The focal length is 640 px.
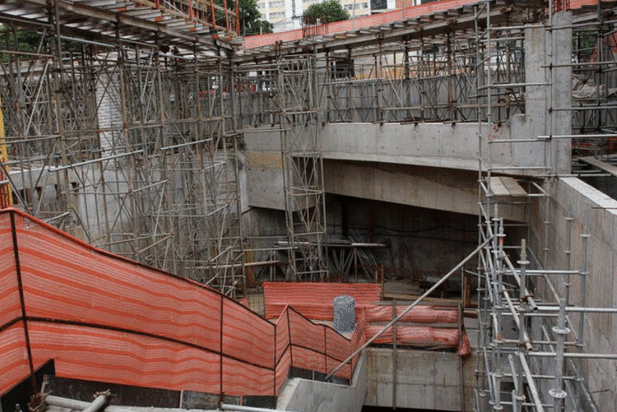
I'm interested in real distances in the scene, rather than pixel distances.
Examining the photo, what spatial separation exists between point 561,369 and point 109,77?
14.0 metres

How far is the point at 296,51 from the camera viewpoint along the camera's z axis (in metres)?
21.4

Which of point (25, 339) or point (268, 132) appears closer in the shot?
point (25, 339)

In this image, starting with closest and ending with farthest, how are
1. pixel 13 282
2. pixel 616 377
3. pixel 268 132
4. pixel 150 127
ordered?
pixel 13 282, pixel 616 377, pixel 150 127, pixel 268 132

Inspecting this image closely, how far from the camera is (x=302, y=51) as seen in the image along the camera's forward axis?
2139cm

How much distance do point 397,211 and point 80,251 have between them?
20205 mm

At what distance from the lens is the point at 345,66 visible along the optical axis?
29009mm

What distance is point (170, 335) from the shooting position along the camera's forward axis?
6.47m

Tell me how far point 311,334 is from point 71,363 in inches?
317

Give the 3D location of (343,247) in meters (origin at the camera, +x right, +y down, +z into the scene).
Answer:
(1.27, 1.52, 23.58)

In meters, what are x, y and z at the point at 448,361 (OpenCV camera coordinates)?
(3.46, 3.84, 15.99)

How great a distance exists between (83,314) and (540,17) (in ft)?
40.0

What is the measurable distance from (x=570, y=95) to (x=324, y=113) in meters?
12.0

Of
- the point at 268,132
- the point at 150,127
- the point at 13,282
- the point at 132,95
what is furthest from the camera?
the point at 268,132

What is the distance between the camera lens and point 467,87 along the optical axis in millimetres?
19878

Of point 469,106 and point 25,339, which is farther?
point 469,106

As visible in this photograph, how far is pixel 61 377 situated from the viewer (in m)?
4.94

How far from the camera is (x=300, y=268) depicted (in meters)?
22.5

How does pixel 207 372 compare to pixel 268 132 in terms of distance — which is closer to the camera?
pixel 207 372

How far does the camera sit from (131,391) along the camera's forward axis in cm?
591

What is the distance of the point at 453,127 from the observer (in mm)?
16272

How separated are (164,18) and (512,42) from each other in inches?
536

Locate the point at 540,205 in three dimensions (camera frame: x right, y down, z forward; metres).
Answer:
(4.45, -0.01, 12.47)
